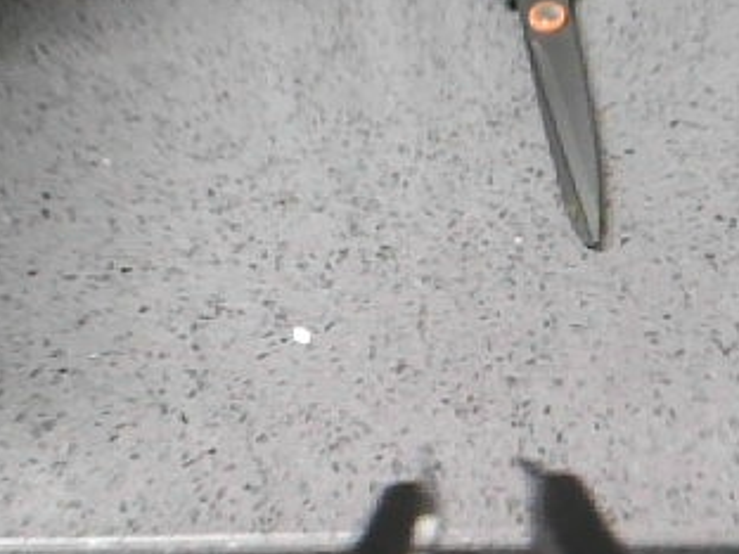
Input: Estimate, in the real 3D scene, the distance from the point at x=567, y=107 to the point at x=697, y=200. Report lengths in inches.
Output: I'd say 1.7 in.
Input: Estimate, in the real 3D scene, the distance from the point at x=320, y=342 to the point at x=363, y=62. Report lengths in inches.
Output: I'd say 3.9 in.
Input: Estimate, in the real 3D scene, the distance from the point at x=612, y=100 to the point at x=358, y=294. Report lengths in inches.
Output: I'd say 3.7 in.
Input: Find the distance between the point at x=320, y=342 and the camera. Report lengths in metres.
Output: 0.285 m or so.
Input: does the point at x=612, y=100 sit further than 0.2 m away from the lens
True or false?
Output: True.
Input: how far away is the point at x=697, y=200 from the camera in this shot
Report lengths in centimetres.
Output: Depth: 29.6 cm.
